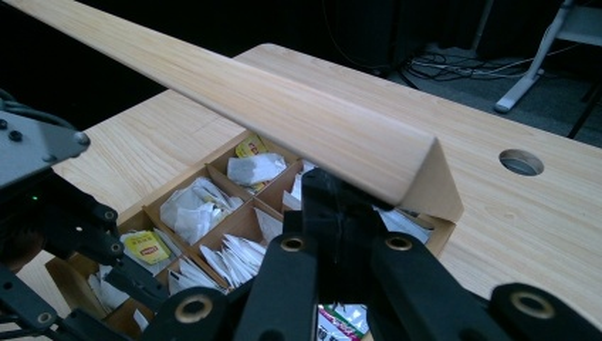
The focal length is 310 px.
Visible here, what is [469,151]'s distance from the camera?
1.332 ft

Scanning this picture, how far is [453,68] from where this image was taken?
76.59 inches

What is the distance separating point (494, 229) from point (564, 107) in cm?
172.7

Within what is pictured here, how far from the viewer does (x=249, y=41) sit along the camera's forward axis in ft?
4.587

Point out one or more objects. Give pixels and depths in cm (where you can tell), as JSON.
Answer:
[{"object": "box", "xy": [171, 206], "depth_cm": 28.2}, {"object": "lid", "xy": [284, 107]}]

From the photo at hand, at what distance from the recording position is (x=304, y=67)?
1.975ft

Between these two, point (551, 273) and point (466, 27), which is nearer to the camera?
point (551, 273)

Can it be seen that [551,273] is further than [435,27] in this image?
No

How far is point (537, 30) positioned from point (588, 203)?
2115 millimetres

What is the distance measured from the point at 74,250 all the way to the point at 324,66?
0.518m

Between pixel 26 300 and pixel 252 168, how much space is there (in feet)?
0.650

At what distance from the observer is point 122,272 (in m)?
0.190

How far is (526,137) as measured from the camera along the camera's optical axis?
0.418 m

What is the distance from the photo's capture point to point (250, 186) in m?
0.305

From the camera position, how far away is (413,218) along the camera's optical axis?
0.814ft

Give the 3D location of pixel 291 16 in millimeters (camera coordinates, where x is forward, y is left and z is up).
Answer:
(1547, 44, 774)

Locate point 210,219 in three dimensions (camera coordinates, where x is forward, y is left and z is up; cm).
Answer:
(26.3, 7.6, -4.2)

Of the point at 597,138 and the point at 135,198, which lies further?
the point at 597,138
